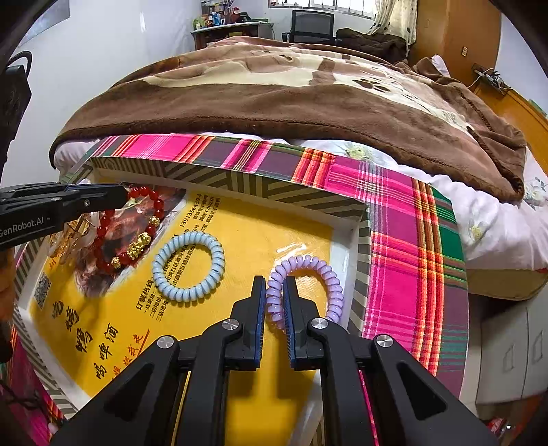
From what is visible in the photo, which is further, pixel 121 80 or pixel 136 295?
pixel 121 80

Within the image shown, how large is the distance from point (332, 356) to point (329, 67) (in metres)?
0.913

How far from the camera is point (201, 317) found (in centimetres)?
12.3

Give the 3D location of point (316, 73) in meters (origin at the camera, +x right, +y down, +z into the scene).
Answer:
(0.145, -0.514, 0.545)

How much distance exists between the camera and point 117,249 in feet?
0.489

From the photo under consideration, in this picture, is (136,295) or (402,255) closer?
(136,295)

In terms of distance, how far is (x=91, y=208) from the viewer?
0.354 feet

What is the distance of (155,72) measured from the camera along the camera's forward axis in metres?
0.525

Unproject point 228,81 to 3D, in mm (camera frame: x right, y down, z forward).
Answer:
(-125, -424, 485)

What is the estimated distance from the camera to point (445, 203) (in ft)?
0.594

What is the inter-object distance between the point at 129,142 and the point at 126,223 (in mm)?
184

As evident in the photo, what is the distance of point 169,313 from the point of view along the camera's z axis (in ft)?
0.402

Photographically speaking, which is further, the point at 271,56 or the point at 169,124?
the point at 271,56

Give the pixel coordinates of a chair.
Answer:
(313,24)

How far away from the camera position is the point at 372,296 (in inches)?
5.21

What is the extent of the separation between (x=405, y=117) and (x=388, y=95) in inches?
6.21

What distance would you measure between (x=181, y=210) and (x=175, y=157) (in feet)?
0.307

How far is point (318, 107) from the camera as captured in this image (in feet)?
1.284
